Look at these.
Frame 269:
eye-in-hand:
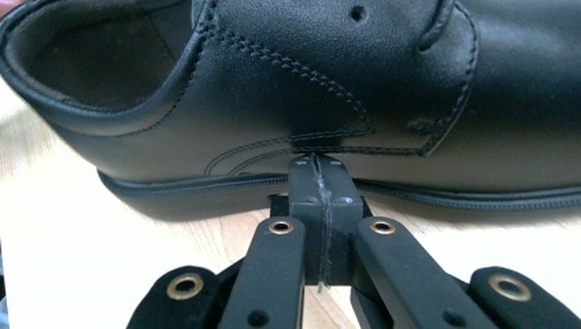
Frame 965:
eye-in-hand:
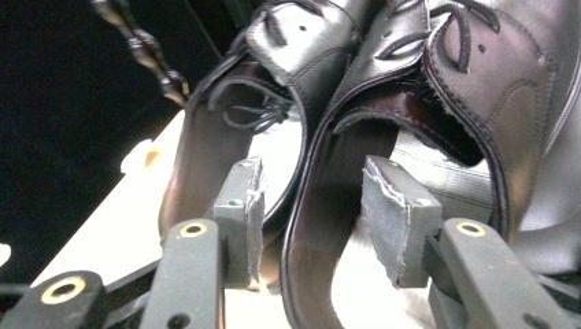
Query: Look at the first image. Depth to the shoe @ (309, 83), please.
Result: It's about 8.1 centimeters away.
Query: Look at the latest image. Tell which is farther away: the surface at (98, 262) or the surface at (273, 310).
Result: I'd go with the surface at (98, 262).
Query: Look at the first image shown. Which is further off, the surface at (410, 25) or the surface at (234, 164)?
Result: Farther: the surface at (234, 164)
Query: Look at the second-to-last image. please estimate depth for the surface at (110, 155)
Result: Approximately 10.9 centimeters.
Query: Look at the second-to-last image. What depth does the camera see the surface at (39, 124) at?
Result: 24.3 centimeters.
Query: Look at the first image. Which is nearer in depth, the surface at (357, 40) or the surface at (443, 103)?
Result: I'd say the surface at (357, 40).
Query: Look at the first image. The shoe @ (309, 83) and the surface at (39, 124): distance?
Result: Straight line: 26.7 centimeters.
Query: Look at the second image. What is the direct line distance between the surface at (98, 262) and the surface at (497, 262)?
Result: That's roughly 47.5 centimeters.
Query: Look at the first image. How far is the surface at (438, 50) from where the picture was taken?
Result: The camera is 7.5 centimeters from the surface at (438, 50).
